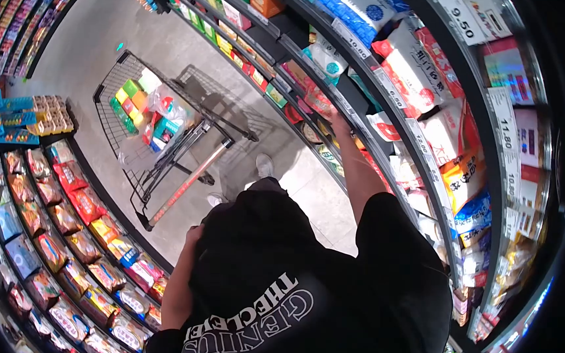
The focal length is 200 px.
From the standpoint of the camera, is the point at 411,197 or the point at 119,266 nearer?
the point at 411,197

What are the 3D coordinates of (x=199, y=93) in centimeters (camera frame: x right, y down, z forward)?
(-59.2, -60.0, 128.5)

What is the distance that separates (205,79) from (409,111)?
1395mm

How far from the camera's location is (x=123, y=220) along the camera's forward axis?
1.330 m

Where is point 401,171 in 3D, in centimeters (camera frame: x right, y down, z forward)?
(38.8, -1.1, 57.6)

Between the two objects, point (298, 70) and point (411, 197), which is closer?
point (411, 197)

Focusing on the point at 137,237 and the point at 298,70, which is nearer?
the point at 298,70

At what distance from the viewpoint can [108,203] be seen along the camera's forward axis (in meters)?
1.248

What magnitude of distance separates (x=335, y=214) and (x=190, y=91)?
4.733 feet

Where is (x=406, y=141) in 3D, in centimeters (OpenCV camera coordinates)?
(27.3, -7.1, 37.7)

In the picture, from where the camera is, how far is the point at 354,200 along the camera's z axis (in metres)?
0.489

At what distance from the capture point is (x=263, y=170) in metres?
1.355

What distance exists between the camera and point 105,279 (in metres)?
0.828

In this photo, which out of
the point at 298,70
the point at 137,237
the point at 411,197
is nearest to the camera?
the point at 411,197

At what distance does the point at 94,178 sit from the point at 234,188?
1.351 metres

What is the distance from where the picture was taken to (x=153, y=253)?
1399 mm

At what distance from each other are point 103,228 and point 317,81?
1.746 m

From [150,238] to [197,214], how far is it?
21.33 inches

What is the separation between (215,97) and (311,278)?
4.564 feet

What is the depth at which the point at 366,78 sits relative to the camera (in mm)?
340

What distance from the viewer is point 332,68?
476 millimetres

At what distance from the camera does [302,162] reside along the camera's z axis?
1.531 meters

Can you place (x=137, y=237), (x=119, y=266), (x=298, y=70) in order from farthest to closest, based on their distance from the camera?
(x=137, y=237)
(x=119, y=266)
(x=298, y=70)
